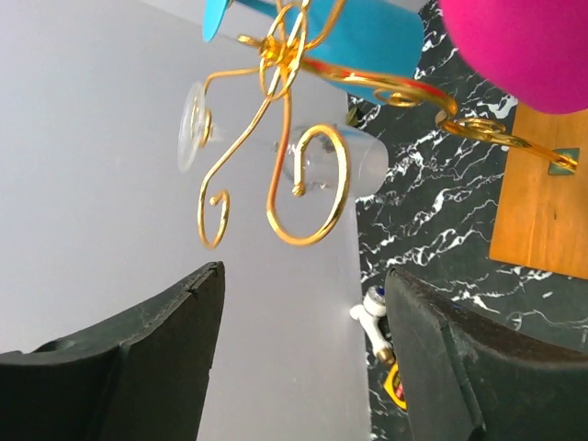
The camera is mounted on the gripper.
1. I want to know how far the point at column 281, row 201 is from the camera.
63.1 centimeters
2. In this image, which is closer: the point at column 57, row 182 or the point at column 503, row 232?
the point at column 503, row 232
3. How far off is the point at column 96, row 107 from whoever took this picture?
53.8 centimeters
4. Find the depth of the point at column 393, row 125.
62.7 centimeters
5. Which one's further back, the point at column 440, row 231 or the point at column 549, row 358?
the point at column 440, row 231
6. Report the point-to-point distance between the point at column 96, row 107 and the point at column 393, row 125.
43.1 centimeters
